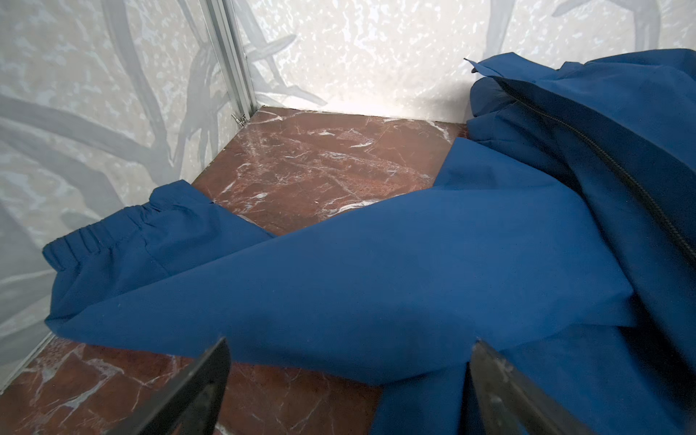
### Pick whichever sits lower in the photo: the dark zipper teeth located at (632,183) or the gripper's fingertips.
the gripper's fingertips

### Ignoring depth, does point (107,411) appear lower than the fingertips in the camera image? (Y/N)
Y

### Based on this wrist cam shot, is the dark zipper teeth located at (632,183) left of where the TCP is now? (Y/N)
N

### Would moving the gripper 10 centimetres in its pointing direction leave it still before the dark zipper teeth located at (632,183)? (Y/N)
N

